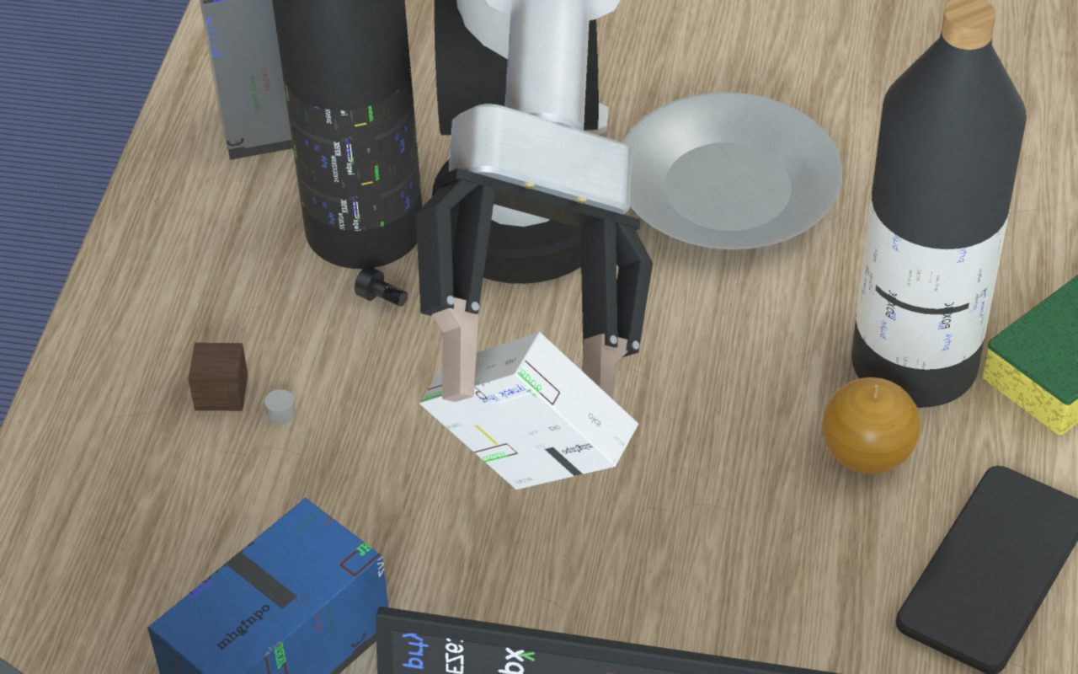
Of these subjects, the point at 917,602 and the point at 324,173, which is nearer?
the point at 917,602

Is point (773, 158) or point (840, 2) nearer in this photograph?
point (773, 158)

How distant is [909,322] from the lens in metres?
1.461

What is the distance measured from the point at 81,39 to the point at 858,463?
1656 millimetres

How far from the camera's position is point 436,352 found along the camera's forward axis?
5.128 ft

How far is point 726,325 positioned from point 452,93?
0.852 feet

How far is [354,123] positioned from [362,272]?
0.403ft

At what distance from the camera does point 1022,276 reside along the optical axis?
1599 mm

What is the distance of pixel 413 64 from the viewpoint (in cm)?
176.6

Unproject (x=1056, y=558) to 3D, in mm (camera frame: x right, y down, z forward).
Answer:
(330, 142, 1424)

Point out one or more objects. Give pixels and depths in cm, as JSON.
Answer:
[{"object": "box", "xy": [534, 414], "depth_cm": 112.6}, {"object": "bottle", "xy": [939, 211], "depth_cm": 138.1}]

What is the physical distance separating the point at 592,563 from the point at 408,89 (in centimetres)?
35.1

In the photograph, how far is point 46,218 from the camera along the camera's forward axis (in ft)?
8.598

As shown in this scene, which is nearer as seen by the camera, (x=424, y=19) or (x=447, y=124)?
(x=447, y=124)

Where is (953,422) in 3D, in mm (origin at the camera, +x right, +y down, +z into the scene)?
(281, 58, 1511)

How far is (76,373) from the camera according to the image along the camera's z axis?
155.7 centimetres

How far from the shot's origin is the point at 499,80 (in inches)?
58.34

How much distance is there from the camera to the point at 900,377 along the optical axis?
1502mm
